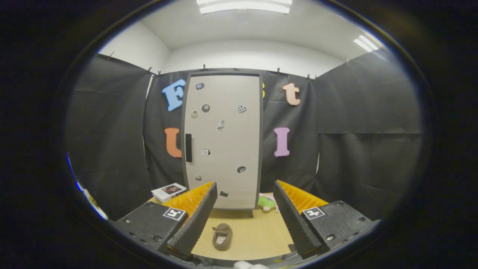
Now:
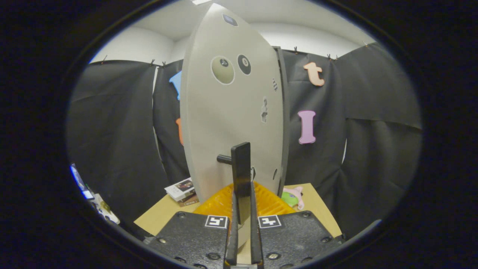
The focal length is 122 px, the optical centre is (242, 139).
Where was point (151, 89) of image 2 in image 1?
[144, 96]
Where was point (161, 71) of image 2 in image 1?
[156, 80]
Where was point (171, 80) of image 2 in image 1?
[164, 90]
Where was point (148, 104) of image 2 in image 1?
[140, 109]
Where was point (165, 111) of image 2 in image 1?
[154, 117]
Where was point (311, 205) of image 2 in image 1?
hidden
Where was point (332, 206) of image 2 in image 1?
hidden
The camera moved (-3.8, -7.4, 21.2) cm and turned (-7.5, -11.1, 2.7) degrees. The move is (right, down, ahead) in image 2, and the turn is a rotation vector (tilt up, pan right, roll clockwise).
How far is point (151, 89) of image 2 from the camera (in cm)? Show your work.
In image 1: (144, 96)
Lens distortion: too large to triangulate
Depth by eye ≈ 80.8 cm
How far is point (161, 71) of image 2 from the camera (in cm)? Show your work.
In image 1: (156, 80)
Lens distortion: too large to triangulate
Depth by eye ≈ 83.8 cm
